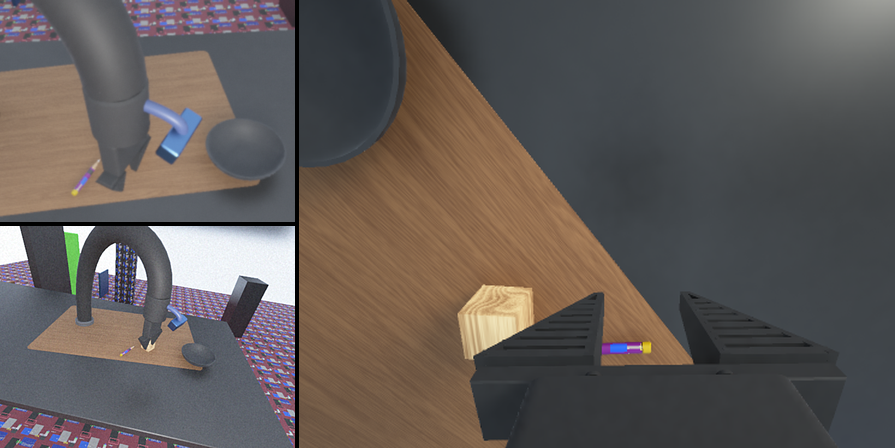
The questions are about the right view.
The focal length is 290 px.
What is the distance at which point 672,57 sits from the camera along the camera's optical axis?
0.191 meters

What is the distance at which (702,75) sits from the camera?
192 millimetres

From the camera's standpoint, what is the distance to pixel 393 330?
0.910 ft

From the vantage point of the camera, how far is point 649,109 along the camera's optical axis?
201 millimetres

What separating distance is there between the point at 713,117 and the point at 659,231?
88mm

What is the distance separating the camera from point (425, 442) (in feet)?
1.062

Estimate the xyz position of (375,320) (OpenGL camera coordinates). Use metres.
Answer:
(-0.197, -0.088, -0.275)

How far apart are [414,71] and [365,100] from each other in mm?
38

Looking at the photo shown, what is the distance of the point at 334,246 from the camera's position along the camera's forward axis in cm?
25.5

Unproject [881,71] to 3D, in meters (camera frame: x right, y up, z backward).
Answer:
(0.186, 0.098, -0.180)

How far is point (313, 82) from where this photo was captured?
0.213 meters

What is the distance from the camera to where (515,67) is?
20.2 centimetres

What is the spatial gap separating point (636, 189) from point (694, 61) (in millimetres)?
89

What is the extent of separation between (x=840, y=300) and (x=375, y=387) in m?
0.453

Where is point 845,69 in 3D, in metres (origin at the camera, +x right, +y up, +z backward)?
(0.163, 0.099, -0.182)

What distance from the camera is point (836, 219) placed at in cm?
20.9
